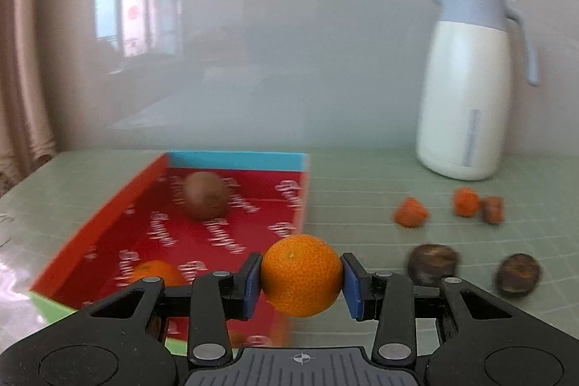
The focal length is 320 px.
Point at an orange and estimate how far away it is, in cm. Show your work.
Location: (301, 268)
Endpoints: (265, 294), (337, 255)
Size in the image = √((337 - 265)² + (294 - 255)²) = 82 px
Real size ≈ 3.3 cm
Distance from the camera = focal length · real size / size in the image = 320 · 3.3 / 82 = 12.9 cm
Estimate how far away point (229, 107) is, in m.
0.504
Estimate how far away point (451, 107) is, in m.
0.359
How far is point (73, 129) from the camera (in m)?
0.543
